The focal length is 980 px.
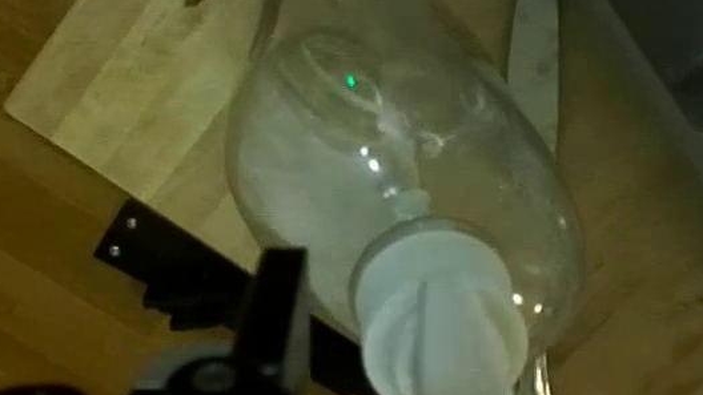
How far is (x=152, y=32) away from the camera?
1.247 feet

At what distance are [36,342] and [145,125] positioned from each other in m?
1.189

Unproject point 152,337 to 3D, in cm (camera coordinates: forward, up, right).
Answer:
(149.1, -21.1, -30.0)

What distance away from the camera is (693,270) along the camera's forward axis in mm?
433

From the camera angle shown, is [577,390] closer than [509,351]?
No

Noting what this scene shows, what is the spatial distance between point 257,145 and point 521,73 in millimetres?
195

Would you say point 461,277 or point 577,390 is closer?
point 461,277

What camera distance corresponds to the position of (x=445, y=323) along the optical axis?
0.539 feet

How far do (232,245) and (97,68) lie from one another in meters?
0.092

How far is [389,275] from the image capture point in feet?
0.593

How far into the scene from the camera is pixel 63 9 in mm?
1288

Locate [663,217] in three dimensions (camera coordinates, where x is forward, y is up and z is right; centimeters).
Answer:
(42.1, -0.9, 13.6)

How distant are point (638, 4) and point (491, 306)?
24.4 cm

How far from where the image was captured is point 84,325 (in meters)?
1.480

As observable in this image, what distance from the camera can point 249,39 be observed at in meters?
0.383

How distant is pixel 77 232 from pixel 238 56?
1.097 metres

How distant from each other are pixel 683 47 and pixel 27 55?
109.1cm

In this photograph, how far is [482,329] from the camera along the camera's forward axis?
0.163 m

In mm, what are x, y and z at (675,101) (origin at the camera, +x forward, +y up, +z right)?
(381, 38, 128)

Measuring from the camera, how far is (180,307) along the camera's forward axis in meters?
1.117
